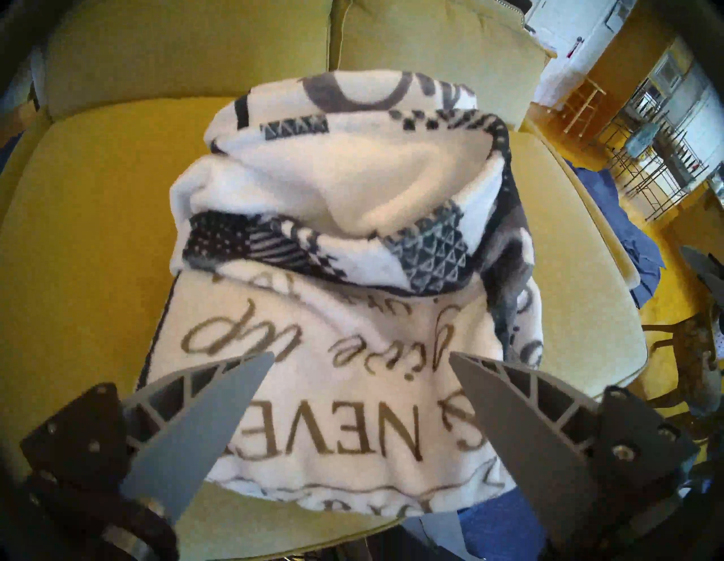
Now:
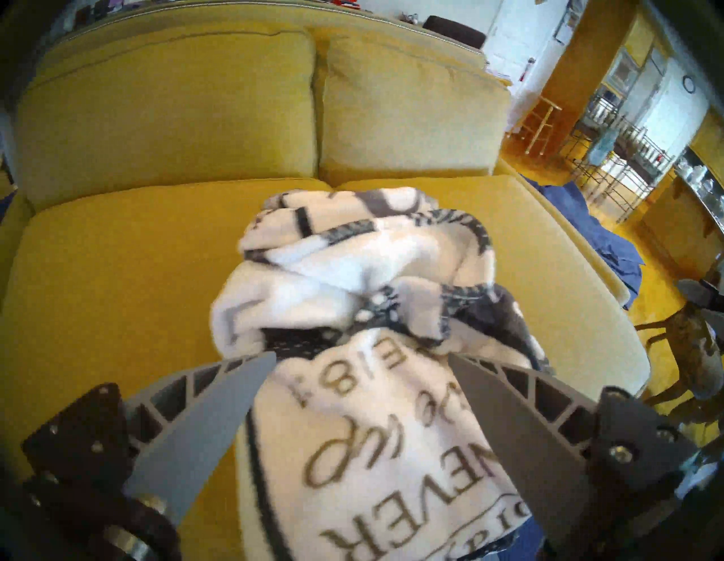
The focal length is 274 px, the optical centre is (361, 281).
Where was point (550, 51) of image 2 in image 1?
[599, 35]
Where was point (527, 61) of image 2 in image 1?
[575, 39]
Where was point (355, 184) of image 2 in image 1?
hidden
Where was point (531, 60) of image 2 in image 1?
[579, 39]
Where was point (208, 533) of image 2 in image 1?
hidden
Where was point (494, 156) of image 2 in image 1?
[522, 115]
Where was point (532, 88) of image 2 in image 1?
[578, 68]
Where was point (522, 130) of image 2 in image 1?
[564, 108]
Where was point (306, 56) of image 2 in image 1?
out of view
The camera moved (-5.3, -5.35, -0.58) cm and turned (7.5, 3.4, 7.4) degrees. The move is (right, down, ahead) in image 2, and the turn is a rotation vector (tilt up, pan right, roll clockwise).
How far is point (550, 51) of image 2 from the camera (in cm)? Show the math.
Same point in image 1: (599, 35)
Lens distortion: too large to triangulate
Depth by eye: about 235.5 cm
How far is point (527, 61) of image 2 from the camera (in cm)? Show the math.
Same point in image 1: (575, 39)
Lens distortion: too large to triangulate
Depth by eye: about 240.1 cm
